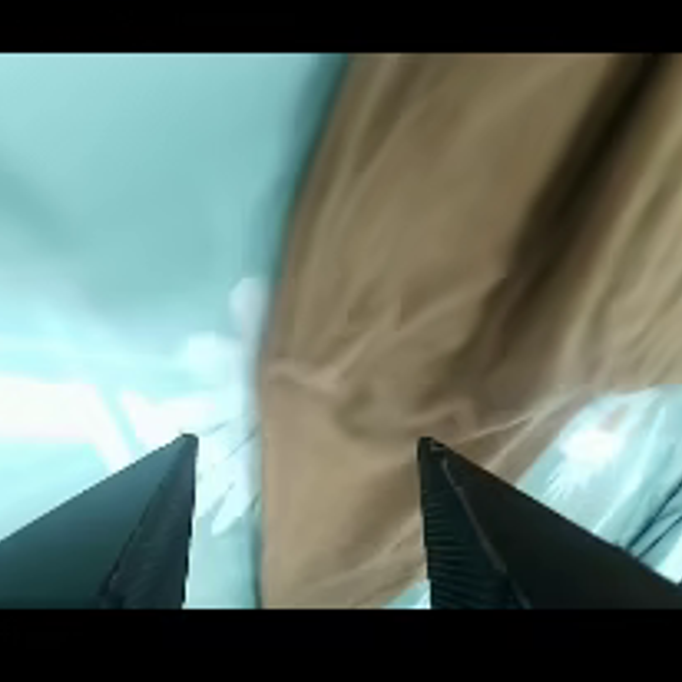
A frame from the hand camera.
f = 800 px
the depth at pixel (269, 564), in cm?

Its depth is about 30.4 cm.

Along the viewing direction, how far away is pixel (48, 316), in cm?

Pixel (48, 316) sits about 17.7 cm away.

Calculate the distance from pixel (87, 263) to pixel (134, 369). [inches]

Roughly 1.4 in in a straight line.

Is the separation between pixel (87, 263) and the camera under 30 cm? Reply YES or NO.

YES

